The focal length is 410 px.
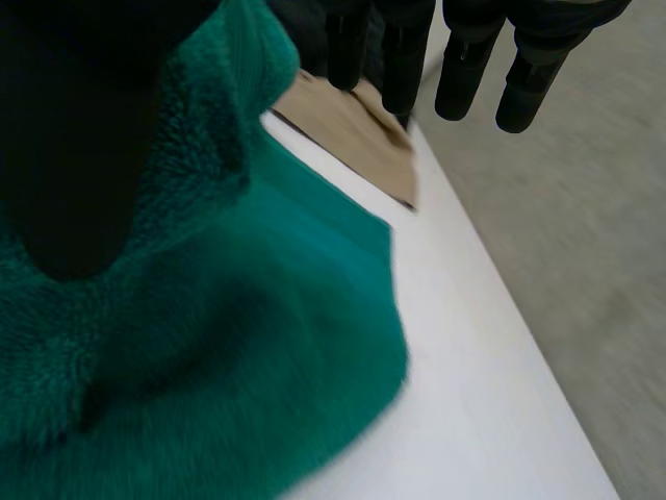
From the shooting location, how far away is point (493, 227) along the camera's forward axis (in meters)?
0.658

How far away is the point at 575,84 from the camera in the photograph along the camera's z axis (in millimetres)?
621

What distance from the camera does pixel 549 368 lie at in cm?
53.5

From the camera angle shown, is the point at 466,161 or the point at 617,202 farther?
the point at 466,161

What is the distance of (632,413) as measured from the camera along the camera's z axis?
45.9 centimetres

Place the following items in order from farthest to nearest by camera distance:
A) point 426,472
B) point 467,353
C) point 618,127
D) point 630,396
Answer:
point 618,127 → point 630,396 → point 467,353 → point 426,472

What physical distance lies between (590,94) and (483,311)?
1.258ft

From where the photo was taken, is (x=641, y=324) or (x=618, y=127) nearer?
(x=641, y=324)

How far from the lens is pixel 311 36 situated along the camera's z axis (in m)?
0.432

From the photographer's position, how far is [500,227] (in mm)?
650

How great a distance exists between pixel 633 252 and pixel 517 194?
18.5 centimetres

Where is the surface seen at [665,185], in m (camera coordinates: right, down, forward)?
(0.412, -0.074, 0.498)

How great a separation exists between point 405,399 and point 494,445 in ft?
0.346

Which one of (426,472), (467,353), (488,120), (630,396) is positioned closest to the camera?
(426,472)

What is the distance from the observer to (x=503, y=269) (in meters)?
0.625

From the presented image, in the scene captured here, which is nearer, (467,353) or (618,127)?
(467,353)

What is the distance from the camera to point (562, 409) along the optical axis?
0.477 meters

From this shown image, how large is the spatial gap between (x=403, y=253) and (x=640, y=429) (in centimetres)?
33.4

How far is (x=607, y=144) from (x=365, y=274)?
458mm

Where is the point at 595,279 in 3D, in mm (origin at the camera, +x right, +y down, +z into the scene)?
(344, 43, 525)

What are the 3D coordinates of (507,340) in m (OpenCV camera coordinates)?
(0.210, 0.111, 0.483)

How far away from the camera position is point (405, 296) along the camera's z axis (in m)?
0.369

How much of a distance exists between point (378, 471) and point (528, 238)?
1.597 feet
